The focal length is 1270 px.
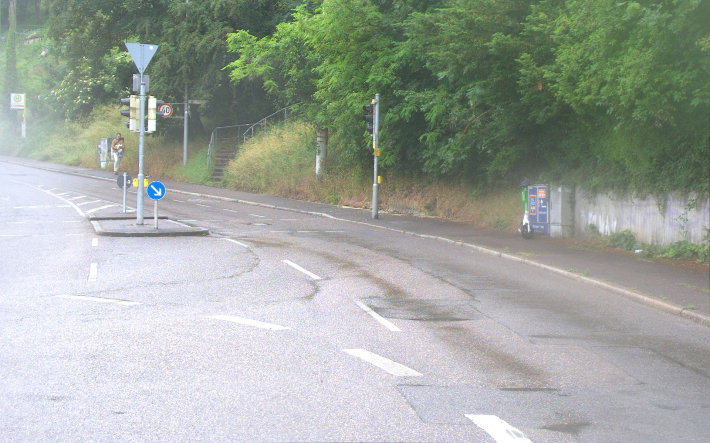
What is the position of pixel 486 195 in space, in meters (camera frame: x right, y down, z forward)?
(3.46, -0.56, 32.90)

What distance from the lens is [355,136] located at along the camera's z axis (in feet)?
125

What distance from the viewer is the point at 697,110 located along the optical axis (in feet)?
66.4

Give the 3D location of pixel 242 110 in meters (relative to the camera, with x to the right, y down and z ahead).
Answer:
(-4.69, -4.50, 53.88)

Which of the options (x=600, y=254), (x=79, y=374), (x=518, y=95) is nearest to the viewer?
(x=79, y=374)

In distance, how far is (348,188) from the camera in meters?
40.2

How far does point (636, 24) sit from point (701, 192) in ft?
9.98

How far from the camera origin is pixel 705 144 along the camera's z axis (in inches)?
809

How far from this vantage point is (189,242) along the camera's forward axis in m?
25.3

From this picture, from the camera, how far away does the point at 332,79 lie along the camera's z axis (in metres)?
41.1

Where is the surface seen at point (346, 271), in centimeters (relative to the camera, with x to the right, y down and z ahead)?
(-10, 85, 1985)

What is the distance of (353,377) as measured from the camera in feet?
32.9

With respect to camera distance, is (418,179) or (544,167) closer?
(544,167)

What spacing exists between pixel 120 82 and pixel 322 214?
34.5m

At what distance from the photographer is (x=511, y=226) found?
29514 millimetres

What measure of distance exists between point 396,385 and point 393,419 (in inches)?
55.0

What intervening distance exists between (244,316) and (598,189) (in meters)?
12.9

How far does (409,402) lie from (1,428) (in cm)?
280

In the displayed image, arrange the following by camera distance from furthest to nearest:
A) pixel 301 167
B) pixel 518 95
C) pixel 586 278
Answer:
pixel 301 167
pixel 518 95
pixel 586 278

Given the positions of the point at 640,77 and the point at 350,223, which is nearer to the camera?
the point at 640,77

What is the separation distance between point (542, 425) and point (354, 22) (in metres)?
26.5

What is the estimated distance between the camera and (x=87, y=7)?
173 ft

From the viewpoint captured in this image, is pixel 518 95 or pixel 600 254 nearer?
pixel 600 254
